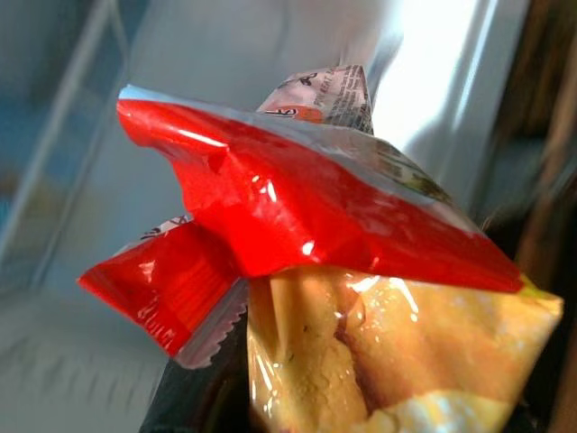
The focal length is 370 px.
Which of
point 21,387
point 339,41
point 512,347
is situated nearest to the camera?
point 512,347

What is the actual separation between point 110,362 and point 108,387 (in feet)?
0.10

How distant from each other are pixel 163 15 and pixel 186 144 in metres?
0.36

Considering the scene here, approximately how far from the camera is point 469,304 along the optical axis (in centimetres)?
5.6

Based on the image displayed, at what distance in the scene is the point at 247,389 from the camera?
61mm

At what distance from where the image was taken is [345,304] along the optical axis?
0.06m

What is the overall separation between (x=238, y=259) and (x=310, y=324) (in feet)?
0.05

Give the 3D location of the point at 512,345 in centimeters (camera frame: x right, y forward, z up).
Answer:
(3.3, 5.5, -1.9)

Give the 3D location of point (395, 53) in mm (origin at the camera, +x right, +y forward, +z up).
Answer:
(72, 254, 114)

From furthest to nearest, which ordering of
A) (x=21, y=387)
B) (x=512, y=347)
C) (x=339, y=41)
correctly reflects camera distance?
(x=339, y=41)
(x=21, y=387)
(x=512, y=347)

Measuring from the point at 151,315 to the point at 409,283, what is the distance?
42 mm

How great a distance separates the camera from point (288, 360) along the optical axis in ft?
0.19

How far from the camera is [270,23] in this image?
353 millimetres

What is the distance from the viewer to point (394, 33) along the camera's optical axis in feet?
0.86

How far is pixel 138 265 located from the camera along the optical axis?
2.44 inches

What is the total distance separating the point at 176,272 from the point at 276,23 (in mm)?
347

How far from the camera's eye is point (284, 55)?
38.0 centimetres

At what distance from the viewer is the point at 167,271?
0.06 m

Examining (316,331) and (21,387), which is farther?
(21,387)

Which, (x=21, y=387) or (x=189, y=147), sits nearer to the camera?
(x=189, y=147)

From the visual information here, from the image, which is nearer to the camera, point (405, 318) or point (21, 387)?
point (405, 318)

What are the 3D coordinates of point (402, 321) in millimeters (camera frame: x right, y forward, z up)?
(17, 57, -16)
